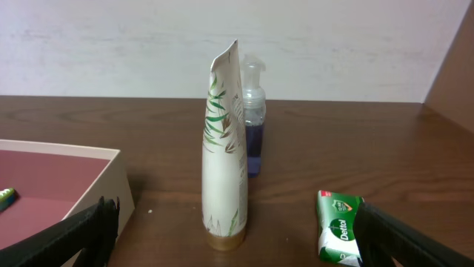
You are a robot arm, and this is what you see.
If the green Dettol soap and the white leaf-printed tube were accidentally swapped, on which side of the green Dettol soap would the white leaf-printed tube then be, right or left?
right

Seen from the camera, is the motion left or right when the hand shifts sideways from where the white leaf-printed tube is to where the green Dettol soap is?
right

